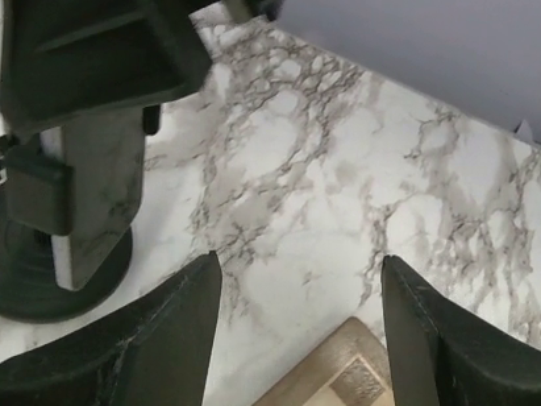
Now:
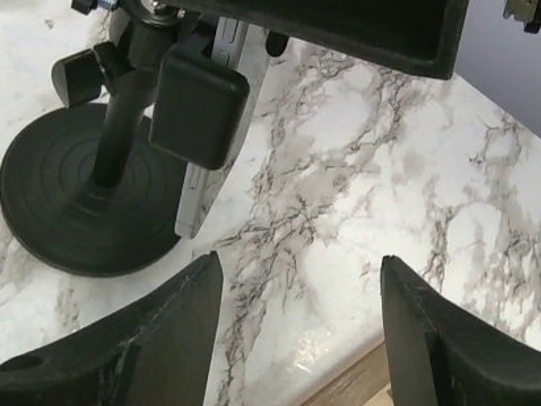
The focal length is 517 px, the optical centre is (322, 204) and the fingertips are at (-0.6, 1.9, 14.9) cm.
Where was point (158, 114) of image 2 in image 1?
[9, 200]
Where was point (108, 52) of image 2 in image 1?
[4, 143]
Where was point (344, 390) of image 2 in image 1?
[288, 390]
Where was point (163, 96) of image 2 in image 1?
[8, 187]
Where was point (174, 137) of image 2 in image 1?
[29, 218]
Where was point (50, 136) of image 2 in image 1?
out of view
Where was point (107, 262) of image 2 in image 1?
[60, 310]
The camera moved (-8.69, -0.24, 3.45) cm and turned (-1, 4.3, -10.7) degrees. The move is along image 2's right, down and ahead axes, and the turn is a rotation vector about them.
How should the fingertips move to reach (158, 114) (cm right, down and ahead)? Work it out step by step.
Same point in image 1: (9, 200)
Lens distortion: small
Corrected for the turn = (9, 200) rotated by (1, -4.3, 10.7) degrees = (-39, 126)
Shift in x = -39 − 158 = -197 px
Pixels from centre = -39 − 322 = -361 px
Depth = (focal length × move right − pixels from centre × move ahead) ÷ shift = (517 × (-8.69) − (-361) × 3.45) ÷ (-197) = (-4492.73 − (-1245.45)) ÷ (-197) = -3247.28 ÷ (-197) = 16.5 cm
Right of the camera = (x − centre x) × depth ÷ focal length = (158 − 322) × 16.5 ÷ 517 = -5.2 cm
Down from the camera = (y − centre y) × depth ÷ focal length = (114 − 204) × 16.5 ÷ 517 = -2.9 cm
From the fingertips = (right, down, depth) − fingertips = (-5.2, -2.9, 16.5) − (-0.6, 1.9, 14.9) = (-4.6, -4.8, 1.6) cm
Would closing now pinch that exact spot? no
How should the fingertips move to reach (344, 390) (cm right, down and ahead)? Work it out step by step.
Same point in image 1: (288, 390)
Lens distortion: small
Corrected for the turn = (288, 390) rotated by (1, -4.3, 10.7) degrees = (216, 369)
Shift in x = 216 − 344 = -128 px
Pixels from centre = 216 − 322 = -106 px
Depth = (focal length × move right − pixels from centre × move ahead) ÷ shift = (517 × (-8.69) − (-106) × 3.45) ÷ (-128) = (-4492.73 − (-365.7)) ÷ (-128) = -4127.03 ÷ (-128) = 32.2 cm
Right of the camera = (x − centre x) × depth ÷ focal length = (344 − 322) × 32.2 ÷ 517 = 1.4 cm
Down from the camera = (y − centre y) × depth ÷ focal length = (390 − 204) × 32.2 ÷ 517 = 11.6 cm
From the fingertips = (right, down, depth) − fingertips = (1.4, 11.6, 32.2) − (-0.6, 1.9, 14.9) = (2.0, 9.7, 17.3) cm
Would closing now pinch that exact spot? no
